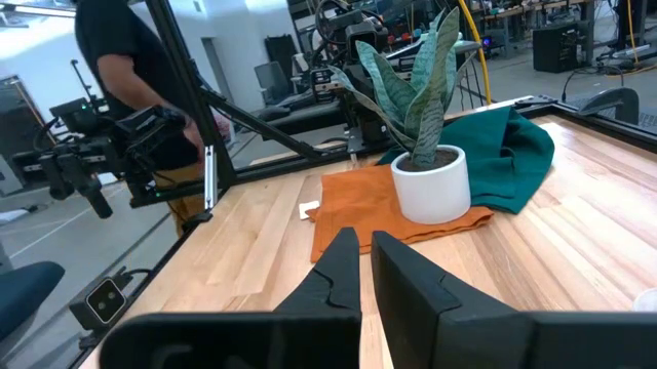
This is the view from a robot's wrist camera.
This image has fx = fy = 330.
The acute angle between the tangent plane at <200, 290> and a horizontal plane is 0 degrees.
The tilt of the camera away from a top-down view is 67 degrees.
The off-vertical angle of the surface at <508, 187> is 83 degrees.
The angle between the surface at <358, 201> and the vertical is 79 degrees.
